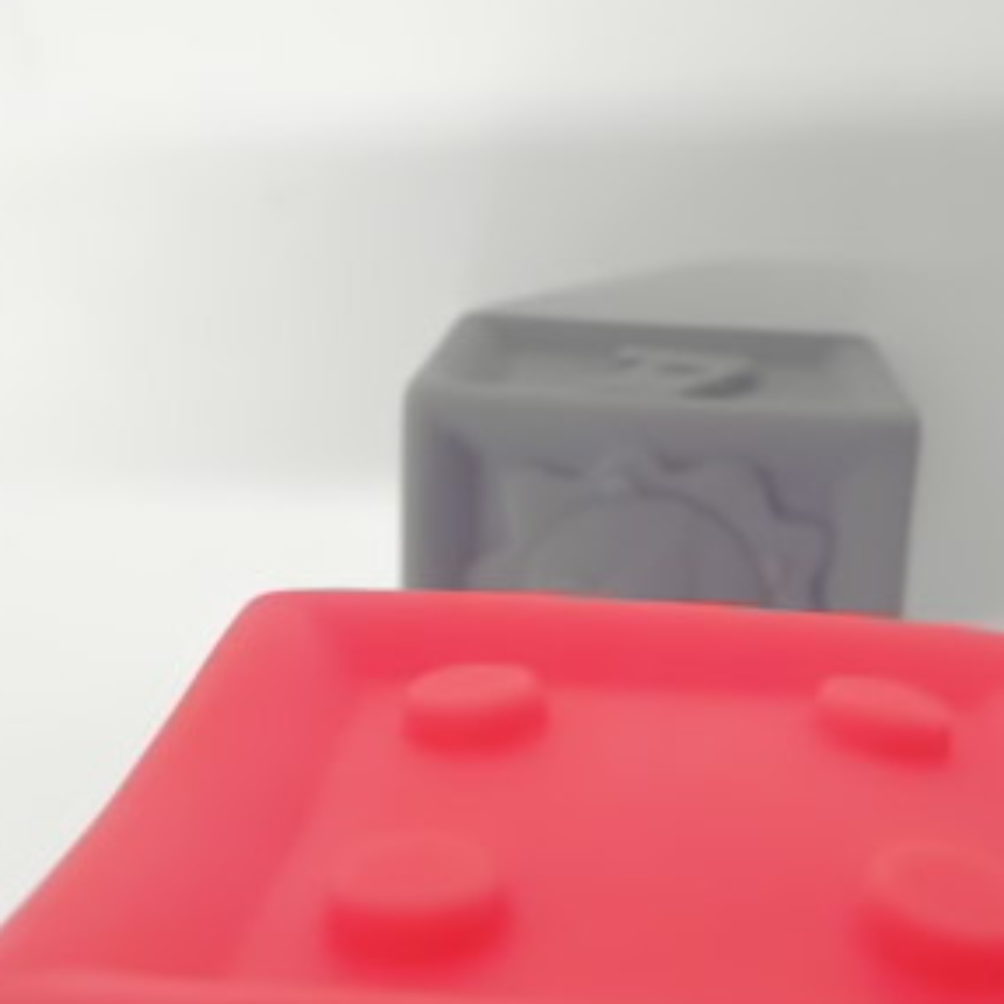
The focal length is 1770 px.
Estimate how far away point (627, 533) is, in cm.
19.1
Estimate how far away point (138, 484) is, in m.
0.242
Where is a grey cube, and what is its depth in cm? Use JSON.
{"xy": [589, 456], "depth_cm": 18.9}
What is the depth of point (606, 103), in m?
0.227
